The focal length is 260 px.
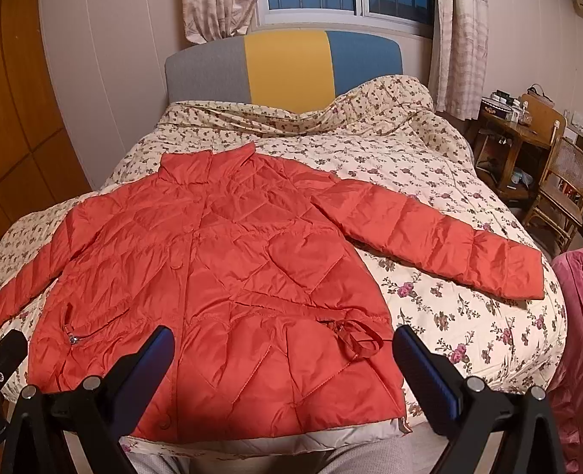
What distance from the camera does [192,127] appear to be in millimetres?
1053

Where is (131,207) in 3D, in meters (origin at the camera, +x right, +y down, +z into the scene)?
(-0.290, -0.059, 0.416)

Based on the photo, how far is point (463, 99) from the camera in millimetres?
1137

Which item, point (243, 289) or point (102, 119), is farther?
point (102, 119)

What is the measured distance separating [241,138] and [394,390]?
113.2 cm

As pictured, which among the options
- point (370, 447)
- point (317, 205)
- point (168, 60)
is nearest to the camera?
point (370, 447)

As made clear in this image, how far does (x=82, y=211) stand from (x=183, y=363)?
1.417 ft

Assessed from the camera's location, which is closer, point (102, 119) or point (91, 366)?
point (91, 366)

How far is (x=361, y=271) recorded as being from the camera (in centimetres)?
27.9

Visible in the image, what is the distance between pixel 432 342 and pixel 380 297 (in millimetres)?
87

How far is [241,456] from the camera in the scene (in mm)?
177

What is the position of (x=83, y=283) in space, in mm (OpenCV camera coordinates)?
(-279, 57, 269)

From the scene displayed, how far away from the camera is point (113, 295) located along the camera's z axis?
0.256 m

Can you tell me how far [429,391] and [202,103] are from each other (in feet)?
4.028

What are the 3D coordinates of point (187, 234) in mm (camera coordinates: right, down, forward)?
(-134, -4, 321)

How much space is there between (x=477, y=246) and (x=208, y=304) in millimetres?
391

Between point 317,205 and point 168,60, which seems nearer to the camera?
point 317,205

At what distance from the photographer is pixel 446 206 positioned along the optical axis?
1.605 ft

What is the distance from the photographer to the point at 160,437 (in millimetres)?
157

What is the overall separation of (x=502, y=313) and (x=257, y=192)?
0.418m

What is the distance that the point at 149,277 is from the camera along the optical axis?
0.265 meters

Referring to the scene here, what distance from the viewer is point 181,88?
0.993m

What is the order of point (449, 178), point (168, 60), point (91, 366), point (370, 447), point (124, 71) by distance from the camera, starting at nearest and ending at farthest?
point (91, 366), point (370, 447), point (449, 178), point (168, 60), point (124, 71)
